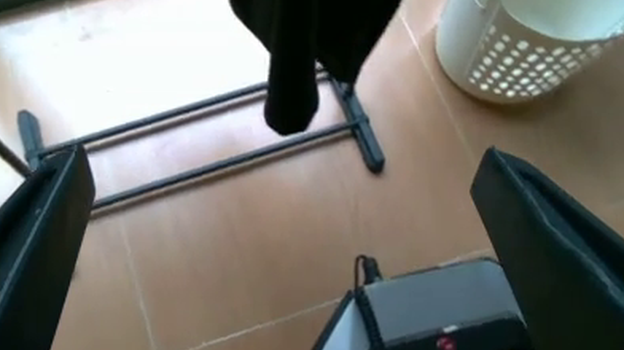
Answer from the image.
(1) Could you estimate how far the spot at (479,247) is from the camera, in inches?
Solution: About 47.2in
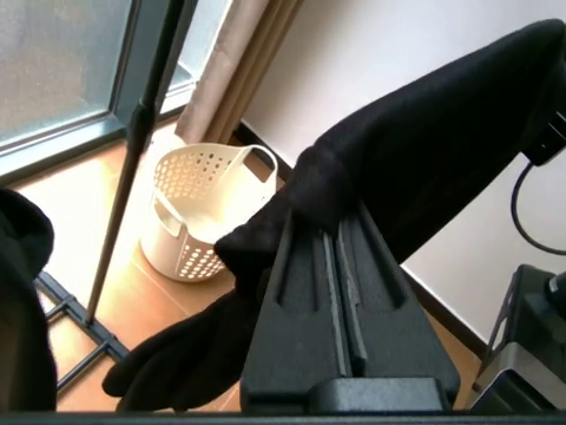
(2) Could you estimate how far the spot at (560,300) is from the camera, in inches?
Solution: About 22.2in
